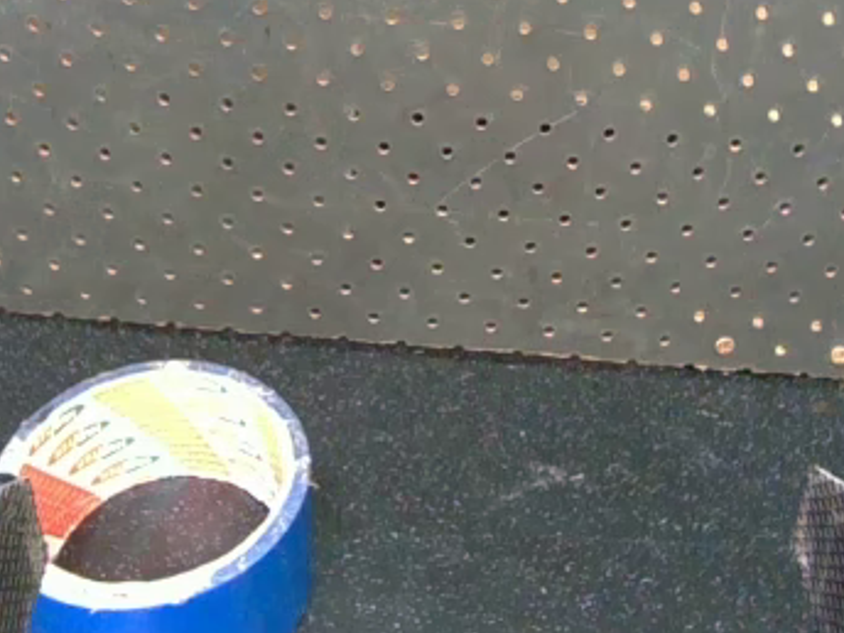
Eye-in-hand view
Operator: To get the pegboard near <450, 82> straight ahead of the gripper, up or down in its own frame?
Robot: Down.
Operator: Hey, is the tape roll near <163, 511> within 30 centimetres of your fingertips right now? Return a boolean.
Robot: True
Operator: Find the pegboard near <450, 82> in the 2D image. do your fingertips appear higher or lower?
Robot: Lower.
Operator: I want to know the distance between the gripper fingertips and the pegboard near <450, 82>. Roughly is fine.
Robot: 23 centimetres.
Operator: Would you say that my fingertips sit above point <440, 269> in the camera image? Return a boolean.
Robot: False.
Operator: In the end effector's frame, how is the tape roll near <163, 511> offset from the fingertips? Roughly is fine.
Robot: Left 9 centimetres, down 14 centimetres and forward 12 centimetres.
